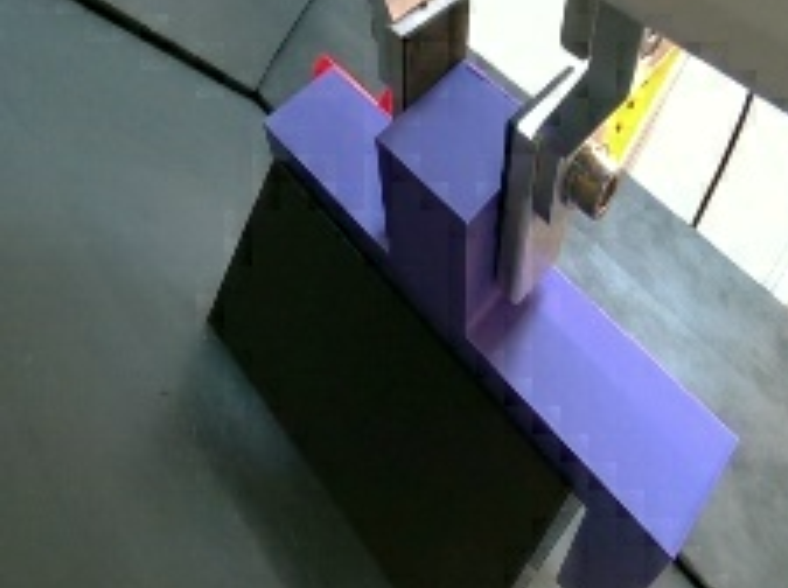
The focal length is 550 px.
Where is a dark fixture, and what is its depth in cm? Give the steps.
Position in the image: (351, 470)
Edges: (312, 463), (445, 350)
Size in the image = √((445 - 312)² + (463 - 350)²) = 175 px
Physical size ≈ 5.0 cm
Depth = focal length · physical size / size in the image = 550 · 5.0 / 175 = 15.7 cm
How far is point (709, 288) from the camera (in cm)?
41.5
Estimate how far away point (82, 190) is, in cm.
19.6
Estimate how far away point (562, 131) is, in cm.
10.9
